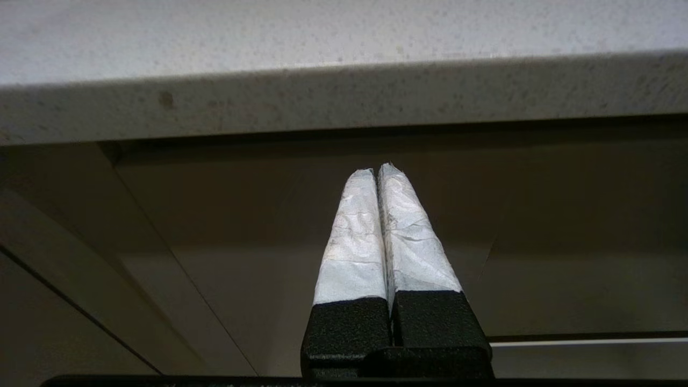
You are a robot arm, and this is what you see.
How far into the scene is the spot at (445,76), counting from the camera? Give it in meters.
0.19 m or so.
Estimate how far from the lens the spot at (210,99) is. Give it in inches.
It's roughly 8 in from the lens.
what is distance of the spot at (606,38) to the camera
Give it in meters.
It's 0.19 m away.
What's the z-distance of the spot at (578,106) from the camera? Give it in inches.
Maybe 8 in.
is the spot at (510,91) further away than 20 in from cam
no
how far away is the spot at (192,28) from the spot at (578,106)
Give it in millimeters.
I get 251 mm.
